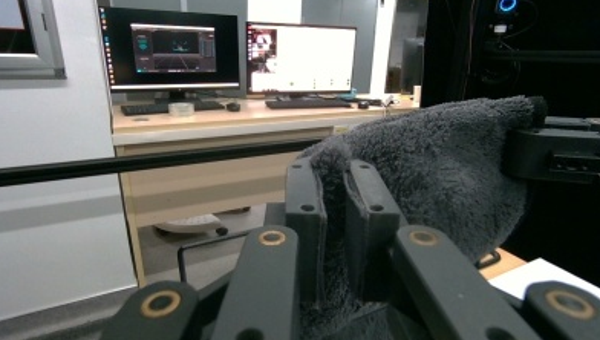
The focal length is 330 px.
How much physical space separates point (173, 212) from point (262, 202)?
1.320ft

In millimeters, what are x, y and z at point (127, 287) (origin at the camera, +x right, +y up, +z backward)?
(-708, -481, -1348)

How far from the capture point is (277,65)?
68.55 inches

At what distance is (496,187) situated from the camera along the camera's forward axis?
0.171 metres

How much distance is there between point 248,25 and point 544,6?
1.236m

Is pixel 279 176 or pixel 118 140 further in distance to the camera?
pixel 279 176

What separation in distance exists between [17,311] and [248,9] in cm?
169.6

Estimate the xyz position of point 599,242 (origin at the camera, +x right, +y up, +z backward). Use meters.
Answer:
(1.056, -0.257, -1.186)

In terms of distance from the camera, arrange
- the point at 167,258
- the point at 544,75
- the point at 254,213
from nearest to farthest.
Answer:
1. the point at 544,75
2. the point at 167,258
3. the point at 254,213

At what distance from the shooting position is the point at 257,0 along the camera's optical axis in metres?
4.048

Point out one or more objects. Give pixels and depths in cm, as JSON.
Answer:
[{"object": "towel", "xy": [436, 167], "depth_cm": 15.6}]

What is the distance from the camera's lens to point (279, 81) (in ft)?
5.838

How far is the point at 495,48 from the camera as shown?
139.7 centimetres

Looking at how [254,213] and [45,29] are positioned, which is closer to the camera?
[45,29]

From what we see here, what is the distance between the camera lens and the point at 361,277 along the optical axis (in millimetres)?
74

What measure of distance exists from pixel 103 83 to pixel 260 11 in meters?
3.455

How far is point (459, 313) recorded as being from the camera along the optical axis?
0.146 feet

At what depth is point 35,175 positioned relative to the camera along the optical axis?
0.826 metres
